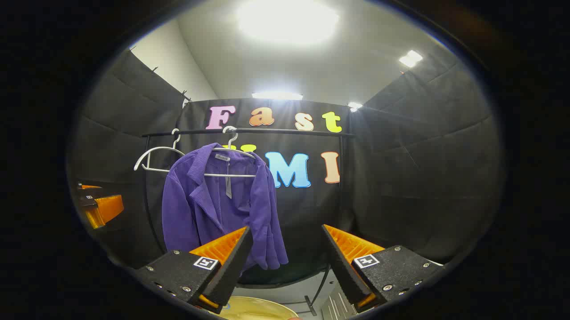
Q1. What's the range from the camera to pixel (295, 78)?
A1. approximately 90.7 in

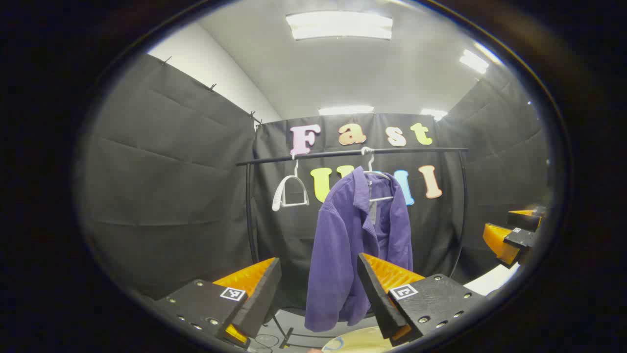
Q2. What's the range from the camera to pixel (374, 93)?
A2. approximately 92.3 in

